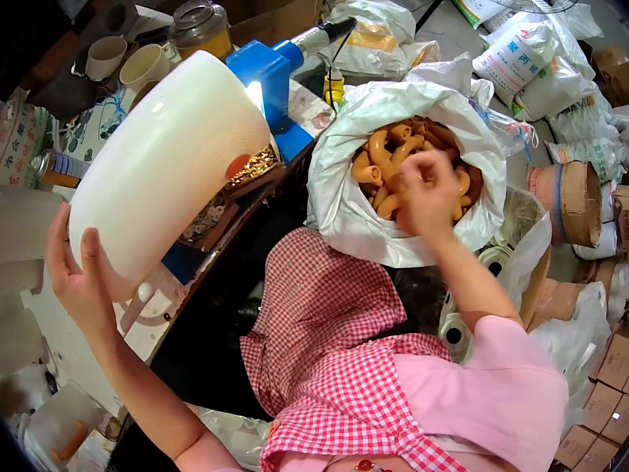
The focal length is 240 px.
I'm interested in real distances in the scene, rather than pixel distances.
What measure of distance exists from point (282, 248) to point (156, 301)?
11.42 inches

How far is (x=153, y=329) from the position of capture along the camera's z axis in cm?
38.8

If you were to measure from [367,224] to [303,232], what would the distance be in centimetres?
14.2

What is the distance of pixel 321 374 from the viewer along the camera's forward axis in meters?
0.290

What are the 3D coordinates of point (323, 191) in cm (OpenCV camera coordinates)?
(1.4, -7.1, 38.2)

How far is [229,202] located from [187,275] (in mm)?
166

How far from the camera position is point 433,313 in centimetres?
57.9

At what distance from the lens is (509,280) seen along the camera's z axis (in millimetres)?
558

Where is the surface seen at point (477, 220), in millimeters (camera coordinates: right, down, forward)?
(329, -35, 409)

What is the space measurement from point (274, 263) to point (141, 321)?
326 mm

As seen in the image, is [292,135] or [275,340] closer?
[292,135]

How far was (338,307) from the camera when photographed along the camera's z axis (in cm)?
47.3

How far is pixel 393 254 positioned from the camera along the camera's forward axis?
0.453 metres

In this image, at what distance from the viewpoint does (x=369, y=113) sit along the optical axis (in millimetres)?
329

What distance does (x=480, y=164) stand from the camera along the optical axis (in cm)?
35.8

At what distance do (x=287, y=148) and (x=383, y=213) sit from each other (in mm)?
204

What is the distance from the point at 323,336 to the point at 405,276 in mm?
366

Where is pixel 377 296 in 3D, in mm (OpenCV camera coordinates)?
(125, 120, 460)

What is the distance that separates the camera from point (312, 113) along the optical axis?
1.377ft
